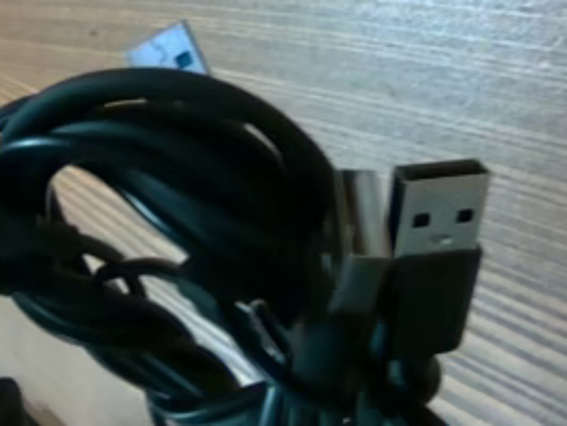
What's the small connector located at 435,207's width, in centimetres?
1.2cm.
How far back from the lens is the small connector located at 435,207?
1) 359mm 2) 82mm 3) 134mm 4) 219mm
2
